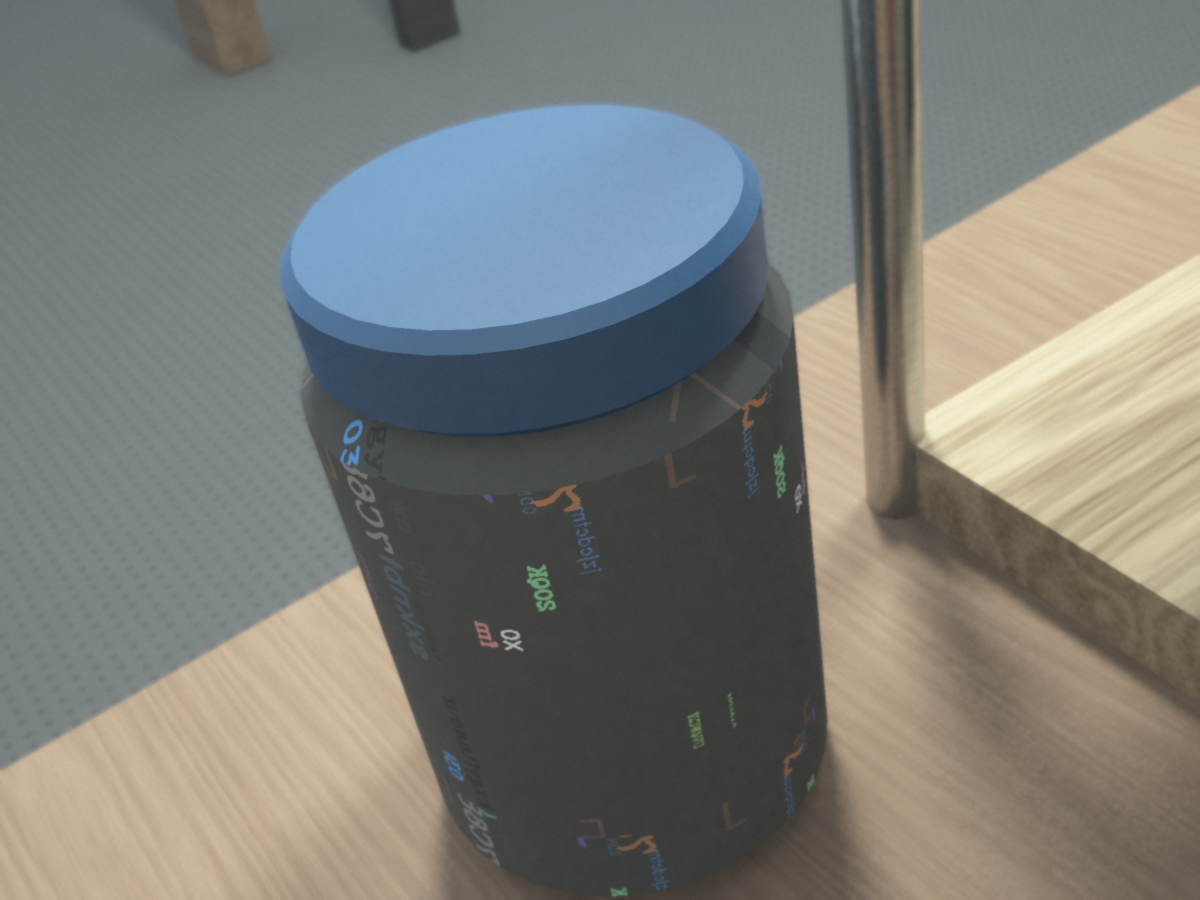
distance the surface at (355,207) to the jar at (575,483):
5.1 centimeters
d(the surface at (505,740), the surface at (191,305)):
163.0 centimeters
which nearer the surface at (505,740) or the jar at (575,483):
the jar at (575,483)
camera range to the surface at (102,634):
123.9 centimeters
